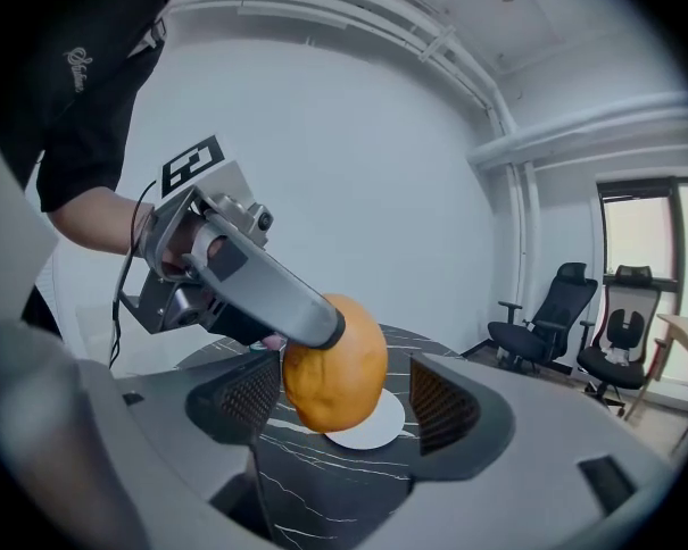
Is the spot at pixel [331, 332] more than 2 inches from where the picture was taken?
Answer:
Yes.
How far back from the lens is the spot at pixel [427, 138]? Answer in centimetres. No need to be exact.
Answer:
110 centimetres.
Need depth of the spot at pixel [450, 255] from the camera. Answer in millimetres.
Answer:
1271 millimetres.
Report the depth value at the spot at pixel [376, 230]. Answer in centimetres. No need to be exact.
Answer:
101 centimetres.
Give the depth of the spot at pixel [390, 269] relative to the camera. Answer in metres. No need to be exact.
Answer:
1.07 metres.
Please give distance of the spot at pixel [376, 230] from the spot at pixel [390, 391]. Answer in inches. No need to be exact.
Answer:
34 inches.
